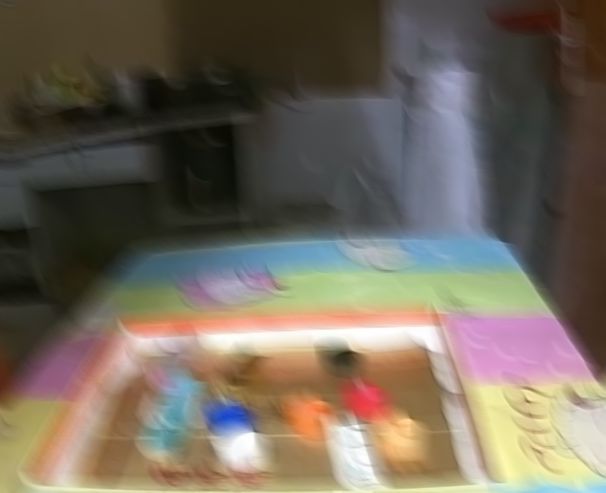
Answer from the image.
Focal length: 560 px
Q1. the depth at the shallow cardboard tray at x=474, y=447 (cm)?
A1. 35.1

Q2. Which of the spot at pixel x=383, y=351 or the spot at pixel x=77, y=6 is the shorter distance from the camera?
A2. spot at pixel x=383, y=351

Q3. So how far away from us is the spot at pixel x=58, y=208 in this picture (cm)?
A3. 208.0

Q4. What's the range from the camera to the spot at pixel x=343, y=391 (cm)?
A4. 43.4

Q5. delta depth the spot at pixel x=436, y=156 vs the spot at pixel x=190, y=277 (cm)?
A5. 93.8

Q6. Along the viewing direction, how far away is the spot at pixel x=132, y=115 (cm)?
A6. 191.0

